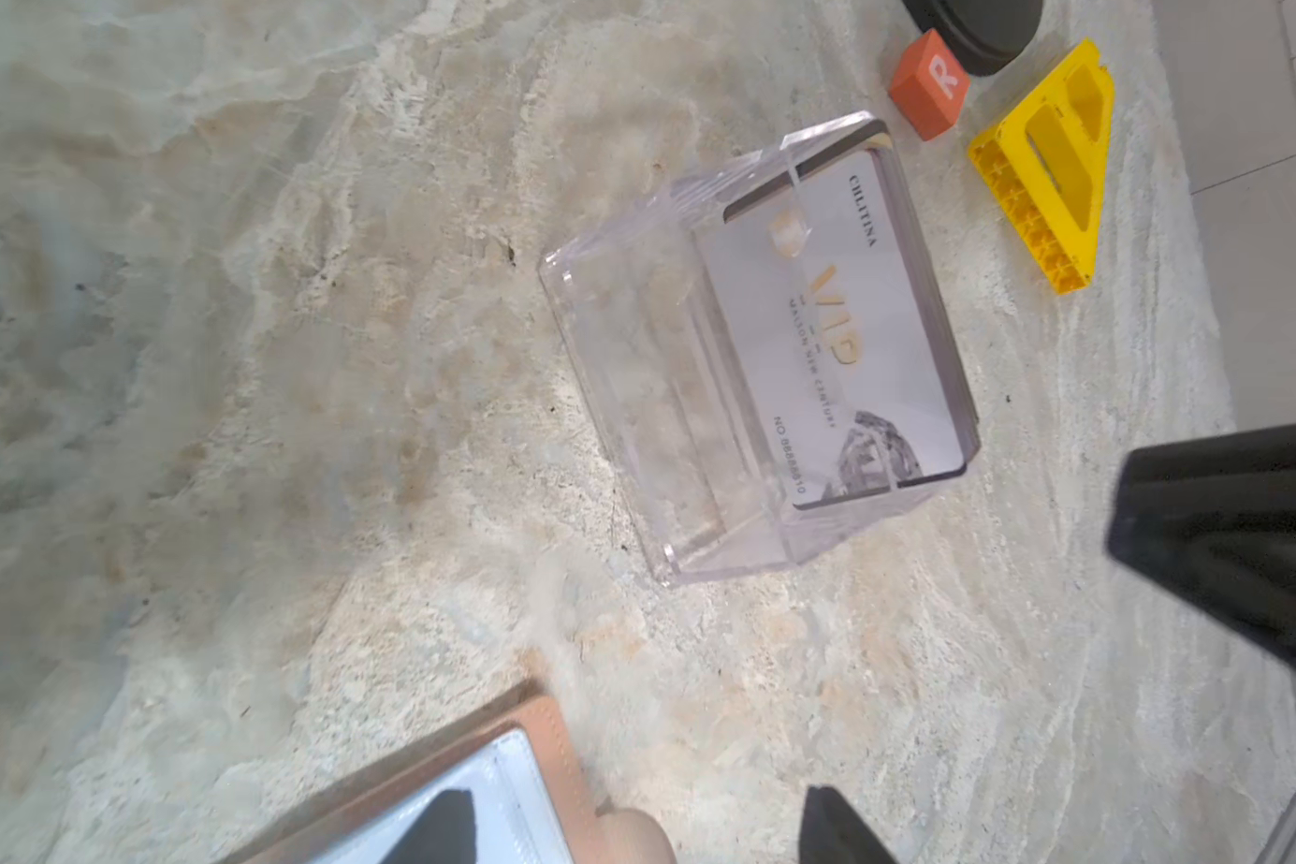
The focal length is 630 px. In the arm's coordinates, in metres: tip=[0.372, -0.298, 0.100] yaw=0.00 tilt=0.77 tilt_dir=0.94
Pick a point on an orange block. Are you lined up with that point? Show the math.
Orange block: pixel (927, 90)
Spot straight below the gripper: (470, 698)
Error right in the picture ≈ 0.193 m
Error up in the picture ≈ 0.227 m
Picture right, in the arm's axes = (cos(yaw), sin(yaw)) = (cos(0.00), sin(0.00)) = (1.000, 0.000)
Picture up, in the arm's axes = (-sin(yaw), cos(yaw)) = (0.000, 1.000)
Move = error right × picture right + error up × picture up = 0.193 × (1.000, 0.000) + 0.227 × (0.000, 1.000) = (0.193, 0.227) m
Goal = tip + move = (0.372, -0.298) + (0.193, 0.227) = (0.565, -0.071) m
Length of the move = √(0.193² + 0.227²) = 0.298 m
Lined up (within 0.02 m)? 0.298 ≥ 0.02, so no
